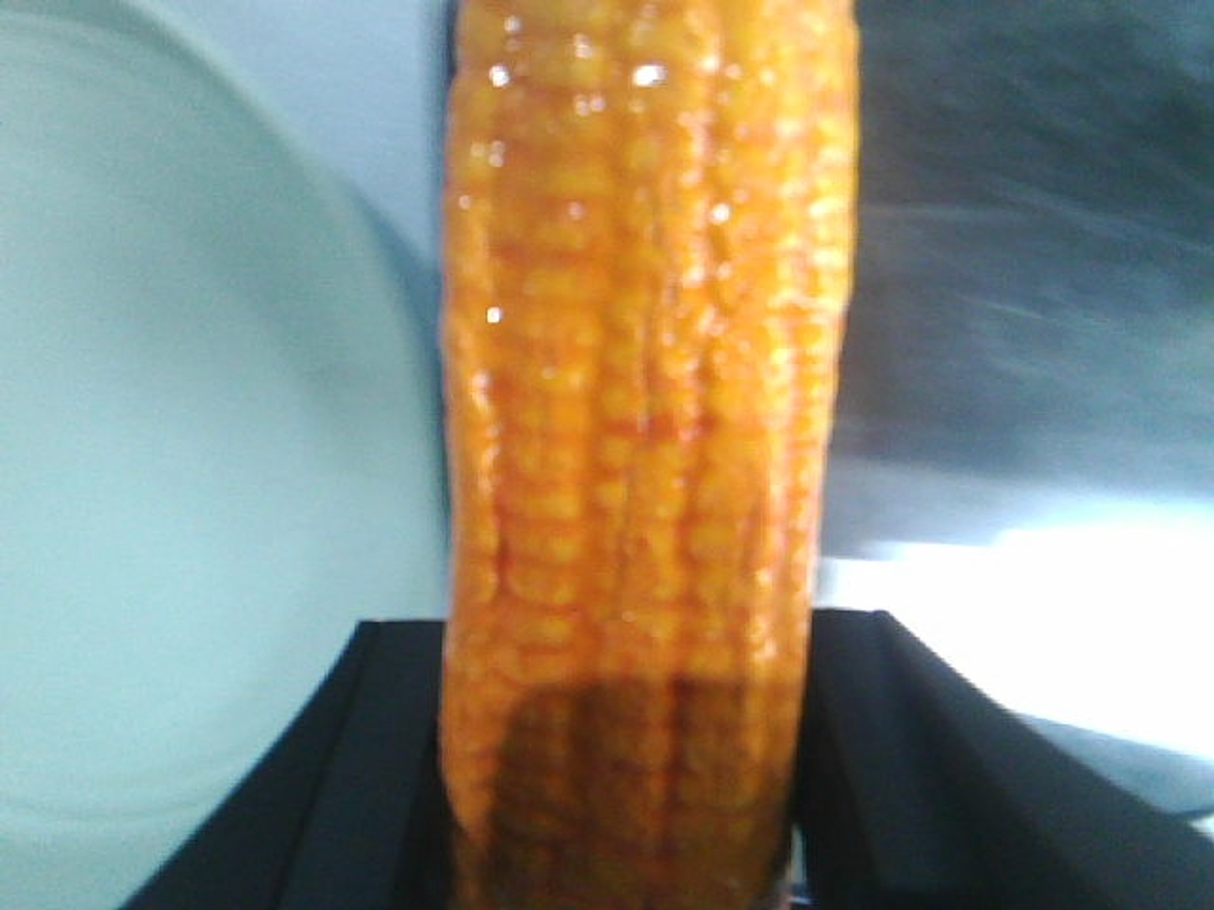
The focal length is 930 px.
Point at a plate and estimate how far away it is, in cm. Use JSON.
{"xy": [220, 454], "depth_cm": 19.6}
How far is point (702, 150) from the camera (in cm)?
8.6
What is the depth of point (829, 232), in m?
0.091
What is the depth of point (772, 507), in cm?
9.1
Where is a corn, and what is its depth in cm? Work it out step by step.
Pixel: (651, 213)
Opposite edges: (451, 454), (825, 455)
Apparent span = √((825 − 451)² + (455 − 454)²) = 374 px
Physical span ≈ 3.7 cm
Distance = focal length × physical span / apparent span = 930 × 3.7 / 374 = 9.2 cm
